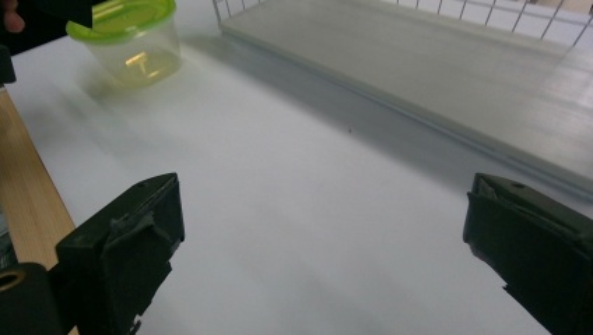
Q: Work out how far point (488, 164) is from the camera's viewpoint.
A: I'd say 21.2cm.
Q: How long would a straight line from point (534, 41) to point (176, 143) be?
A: Close to 33.8cm.
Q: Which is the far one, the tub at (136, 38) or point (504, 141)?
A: The tub at (136, 38) is the more distant one.
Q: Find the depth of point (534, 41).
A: 27.9cm from the camera.
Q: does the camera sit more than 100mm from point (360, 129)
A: yes
